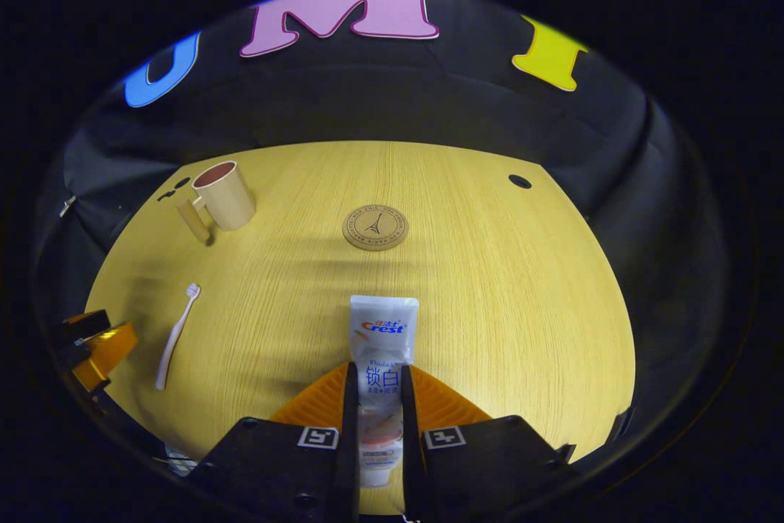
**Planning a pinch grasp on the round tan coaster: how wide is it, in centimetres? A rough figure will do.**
10 centimeters.

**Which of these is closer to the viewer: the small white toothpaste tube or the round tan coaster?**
The small white toothpaste tube.

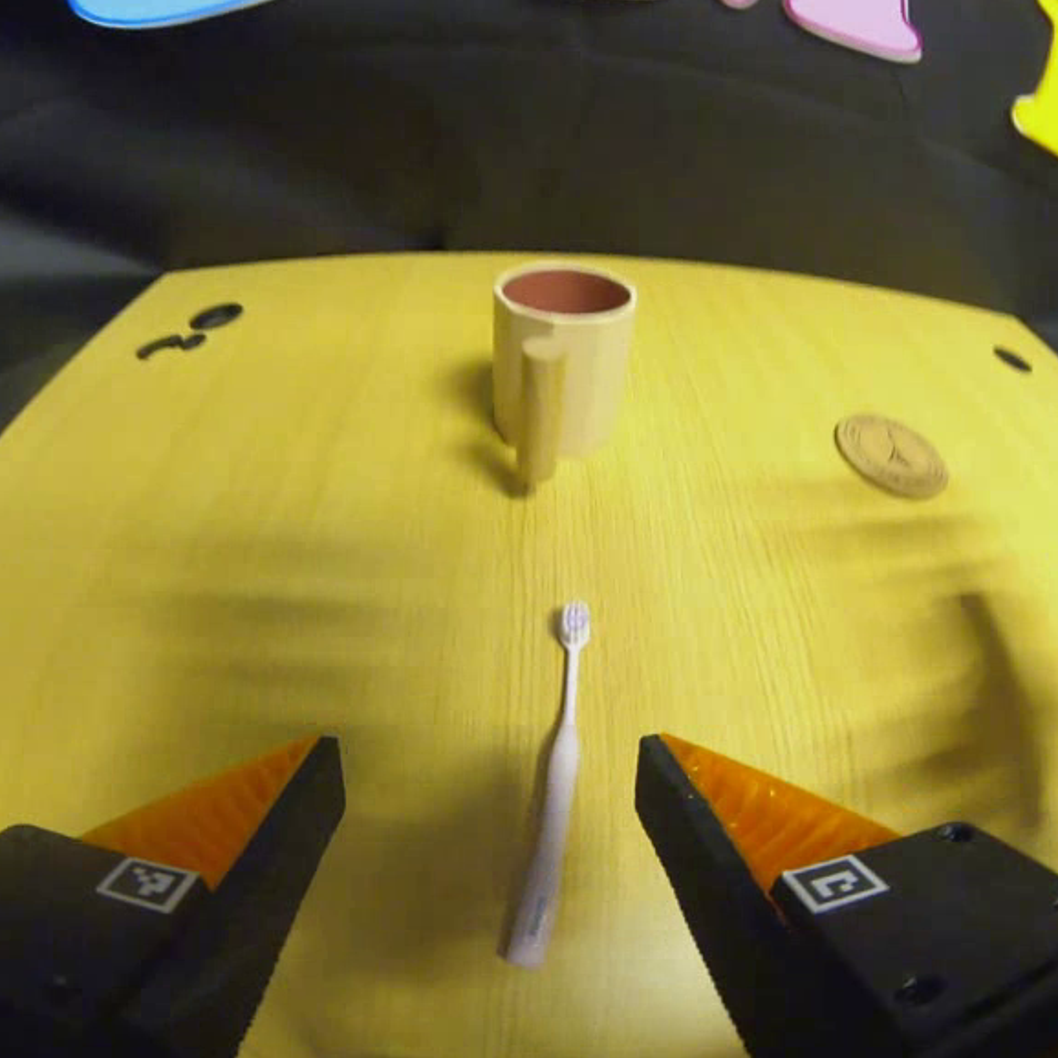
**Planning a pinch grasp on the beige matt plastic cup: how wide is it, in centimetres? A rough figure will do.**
7 centimeters.

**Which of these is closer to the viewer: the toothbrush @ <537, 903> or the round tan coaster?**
The toothbrush.

